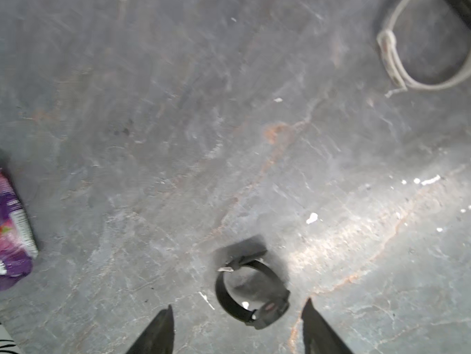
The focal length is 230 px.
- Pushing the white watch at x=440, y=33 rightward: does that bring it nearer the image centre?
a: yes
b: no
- b
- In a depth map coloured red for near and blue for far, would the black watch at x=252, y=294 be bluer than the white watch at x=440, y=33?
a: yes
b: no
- a
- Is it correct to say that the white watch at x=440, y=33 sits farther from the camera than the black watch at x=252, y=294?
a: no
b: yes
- a
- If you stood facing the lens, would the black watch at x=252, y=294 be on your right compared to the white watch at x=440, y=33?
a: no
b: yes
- b
